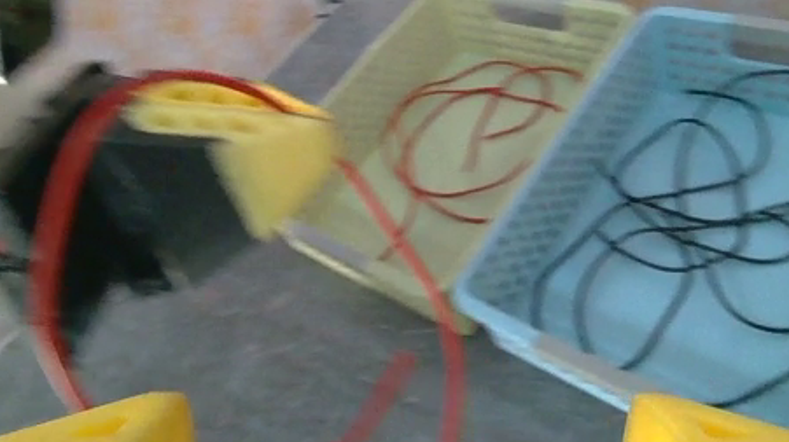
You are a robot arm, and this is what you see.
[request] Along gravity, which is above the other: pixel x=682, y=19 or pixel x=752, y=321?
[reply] pixel x=682, y=19
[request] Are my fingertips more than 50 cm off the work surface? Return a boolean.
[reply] false
